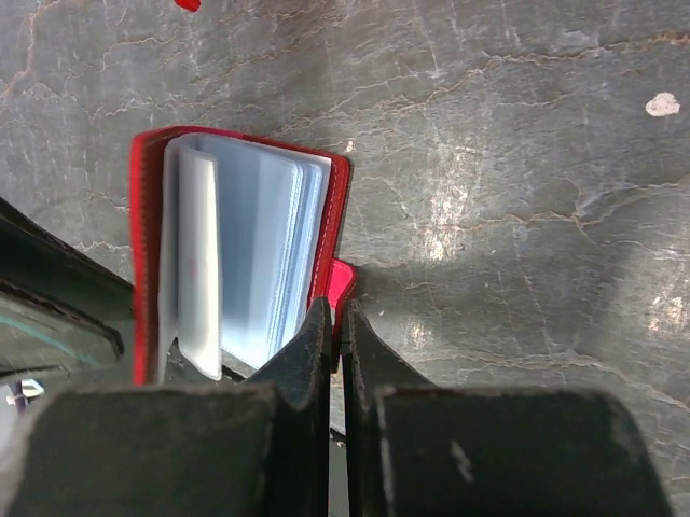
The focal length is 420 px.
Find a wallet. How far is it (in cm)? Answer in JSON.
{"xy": [235, 214], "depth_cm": 18.1}
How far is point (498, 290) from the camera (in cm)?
14.3
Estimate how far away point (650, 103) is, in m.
0.114
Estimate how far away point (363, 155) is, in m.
0.163
